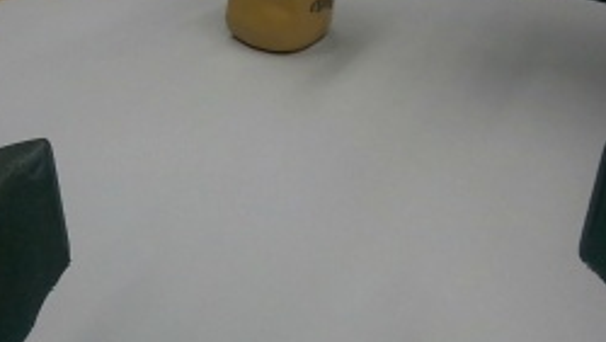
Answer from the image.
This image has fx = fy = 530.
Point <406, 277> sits 22 cm from the camera.
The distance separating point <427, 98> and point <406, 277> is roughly 16 cm.
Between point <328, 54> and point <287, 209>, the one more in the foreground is point <287, 209>.
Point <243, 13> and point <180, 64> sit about 6 cm from each other.
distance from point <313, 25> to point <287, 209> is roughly 17 cm
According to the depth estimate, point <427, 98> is 35 cm from the camera.
